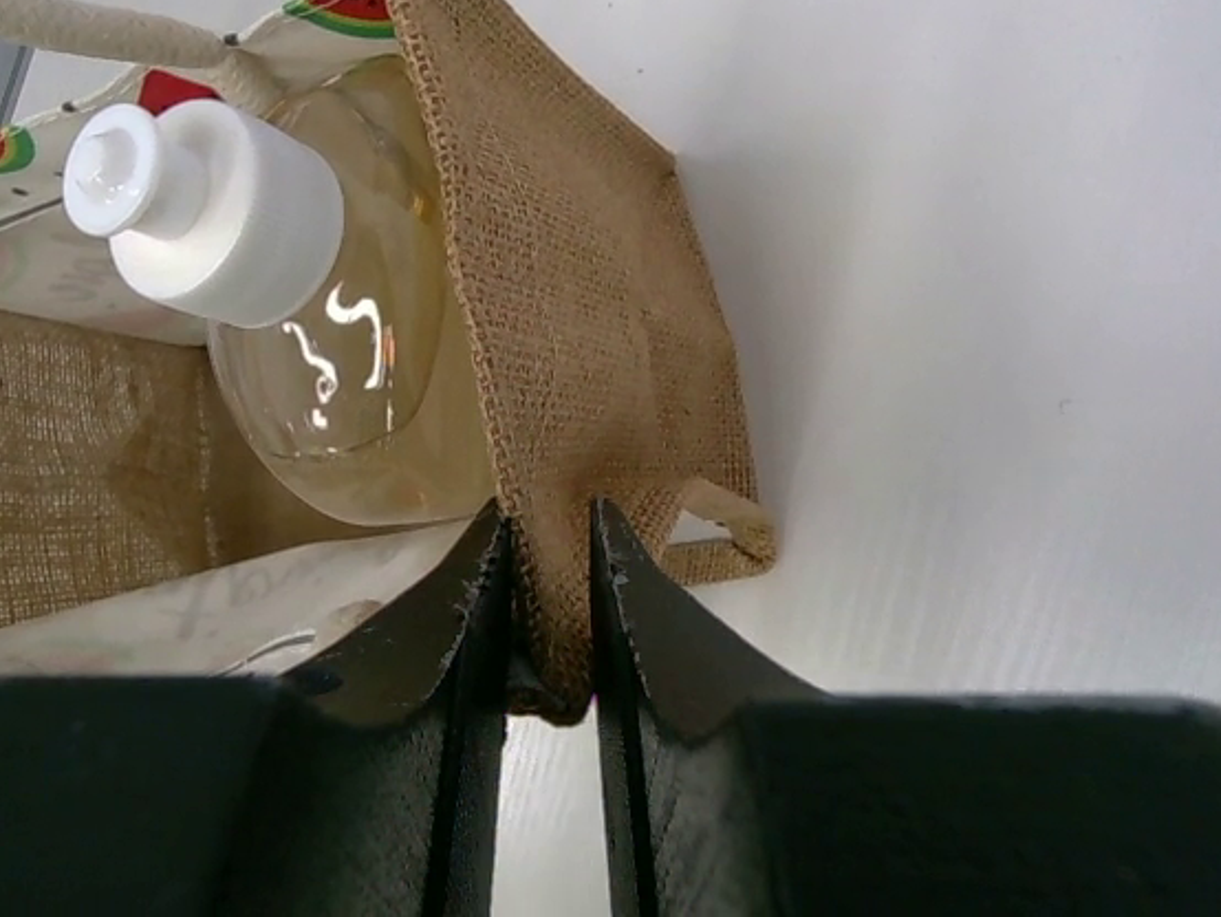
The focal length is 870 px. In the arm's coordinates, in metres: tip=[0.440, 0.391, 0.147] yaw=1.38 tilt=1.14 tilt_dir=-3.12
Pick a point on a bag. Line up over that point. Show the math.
Bag: pixel (596, 322)
Going straight down, the gripper lands at: (723, 544)
Offset right in the image ≈ 0.007 m (as if seen from straight overhead; perspective puts the point's pixel left of the landing spot)
Offset up in the image ≈ 0.034 m
Image right, in the arm's axes = (cos(yaw), sin(yaw)) = (cos(1.38), sin(1.38)) = (0.190, 0.982)
Image up, in the arm's axes = (-sin(yaw), cos(yaw)) = (-0.982, 0.190)
Move = offset right × image right + offset up × image up = 0.007 × (0.190, 0.982) + 0.034 × (-0.982, 0.190) = (-0.032, 0.013) m
Target = tip + move = (0.440, 0.391) + (-0.032, 0.013) = (0.408, 0.404) m
Length of the move = √((-0.032)² + 0.013²) = 0.035 m
Lined up already (within 0.02 m)? 0.035 ≥ 0.02, so no
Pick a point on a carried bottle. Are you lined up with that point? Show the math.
Carried bottle: pixel (292, 232)
Going straight down, the gripper lands at: (723, 544)
Offset right in the image ≈ -0.018 m
Offset up in the image ≈ 0.036 m
Image right, in the arm's axes = (cos(yaw), sin(yaw)) = (cos(1.38), sin(1.38)) = (0.190, 0.982)
Image up, in the arm's axes = (-sin(yaw), cos(yaw)) = (-0.982, 0.190)
Move = offset right × image right + offset up × image up = -0.018 × (0.190, 0.982) + 0.036 × (-0.982, 0.190) = (-0.039, -0.011) m
Target = tip + move = (0.440, 0.391) + (-0.039, -0.011) = (0.401, 0.380) m
Length of the move = √((-0.039)² + (-0.011)²) = 0.041 m
Lined up (within 0.02 m)? 0.041 ≥ 0.02, so no
